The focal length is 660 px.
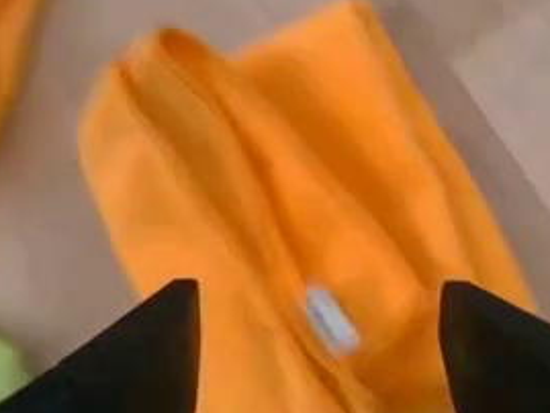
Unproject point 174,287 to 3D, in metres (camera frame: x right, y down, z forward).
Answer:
(-0.016, 0.013, 0.104)

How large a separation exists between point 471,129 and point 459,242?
46mm

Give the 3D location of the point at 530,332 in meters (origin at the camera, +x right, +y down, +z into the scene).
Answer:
(0.033, 0.016, 0.086)

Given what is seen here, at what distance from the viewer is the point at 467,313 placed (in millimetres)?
96

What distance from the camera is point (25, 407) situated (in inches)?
2.55

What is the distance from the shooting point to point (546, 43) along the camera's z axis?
0.237 metres

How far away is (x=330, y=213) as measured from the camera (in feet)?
0.741

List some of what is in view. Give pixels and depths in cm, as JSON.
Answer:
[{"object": "folded towel", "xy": [295, 260], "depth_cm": 22.7}]

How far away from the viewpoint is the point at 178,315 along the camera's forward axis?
0.297ft

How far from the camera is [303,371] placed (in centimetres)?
21.5

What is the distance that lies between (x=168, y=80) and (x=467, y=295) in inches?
6.31

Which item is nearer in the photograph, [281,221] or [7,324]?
[281,221]

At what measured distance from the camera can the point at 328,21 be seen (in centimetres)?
24.7

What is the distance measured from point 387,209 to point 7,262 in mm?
168

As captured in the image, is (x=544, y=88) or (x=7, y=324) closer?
(x=544, y=88)

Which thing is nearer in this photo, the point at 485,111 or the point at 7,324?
the point at 485,111

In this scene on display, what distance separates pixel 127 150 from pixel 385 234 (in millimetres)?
96

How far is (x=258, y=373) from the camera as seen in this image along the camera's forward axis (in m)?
0.222
